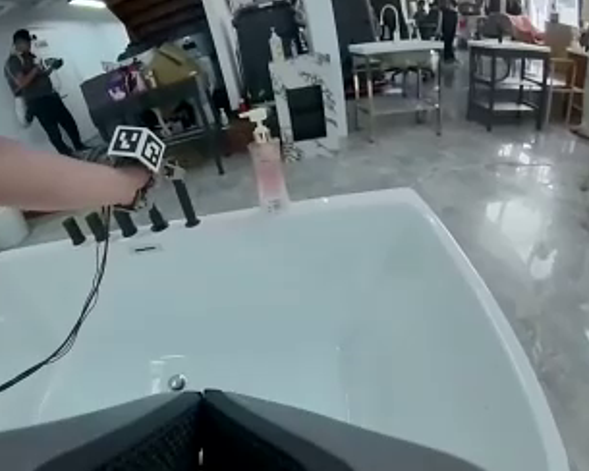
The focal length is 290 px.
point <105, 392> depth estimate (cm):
77.7
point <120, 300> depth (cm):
78.7
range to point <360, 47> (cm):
241.4
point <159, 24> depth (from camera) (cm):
339.1
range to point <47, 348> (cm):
78.1
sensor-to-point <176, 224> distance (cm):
76.3
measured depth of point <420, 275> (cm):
62.7
